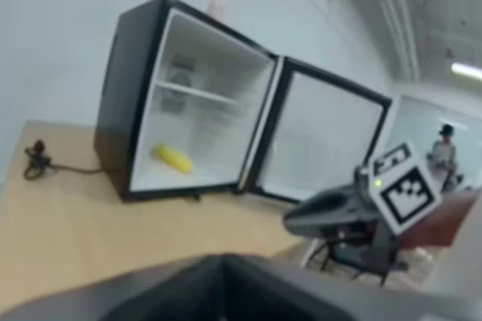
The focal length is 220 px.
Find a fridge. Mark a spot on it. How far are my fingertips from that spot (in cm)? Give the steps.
Where the fingertips would meet: pixel (233, 246), depth ≈ 11.0 cm
Fridge: pixel (264, 123), depth ≈ 68.9 cm
Ahead = object depth − fingertip depth = 68.9 − 11.0 = 57.9 cm
Right of the fingertips ≈ 13.8 cm
Down from the fingertips ≈ -11.7 cm
Distance = √(ahead² + right² + down²) = √(57.9² + 13.8² + (-11.7)²) = 60.7 cm
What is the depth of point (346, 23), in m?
2.339
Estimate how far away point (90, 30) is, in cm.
89.6
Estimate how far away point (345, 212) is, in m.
0.247
